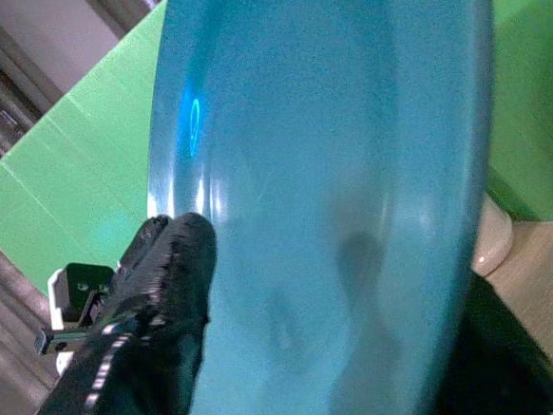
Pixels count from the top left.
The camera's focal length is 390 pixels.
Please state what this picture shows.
The picture shows a close view of a glossy blue plate or dish in front of a green surface, with a dark gripper finger at its lower left edge.
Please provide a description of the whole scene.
A smooth, shiny blue plate or dish dominates the view, with a black gripper finger beside it at the lower left. Behind it is a bright green surface, with greyish areas at the left. Part of a rounded, pale object and a light wood-toned surface are visible at the right.
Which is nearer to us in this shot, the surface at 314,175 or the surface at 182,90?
The surface at 314,175.
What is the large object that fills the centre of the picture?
A glossy blue plate or dish.
